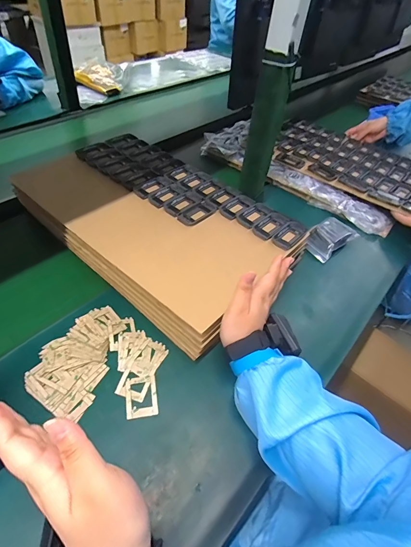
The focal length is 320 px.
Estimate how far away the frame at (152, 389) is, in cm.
42.7
